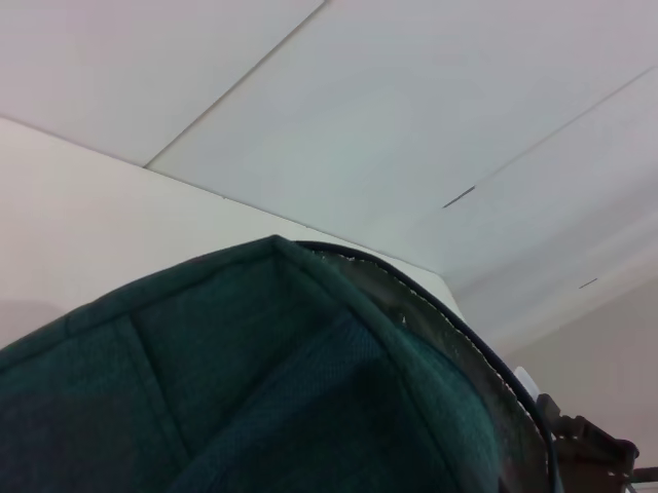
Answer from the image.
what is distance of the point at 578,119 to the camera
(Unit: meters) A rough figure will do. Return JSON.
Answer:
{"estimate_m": 0.65}
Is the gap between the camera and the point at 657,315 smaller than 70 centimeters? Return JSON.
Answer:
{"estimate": false}
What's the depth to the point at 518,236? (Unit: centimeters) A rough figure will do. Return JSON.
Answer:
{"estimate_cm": 90}
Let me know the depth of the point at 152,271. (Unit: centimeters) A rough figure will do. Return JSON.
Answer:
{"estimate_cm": 44}
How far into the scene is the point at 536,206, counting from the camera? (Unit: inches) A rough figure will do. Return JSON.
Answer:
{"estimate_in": 32}
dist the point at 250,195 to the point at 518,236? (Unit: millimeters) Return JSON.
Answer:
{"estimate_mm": 472}
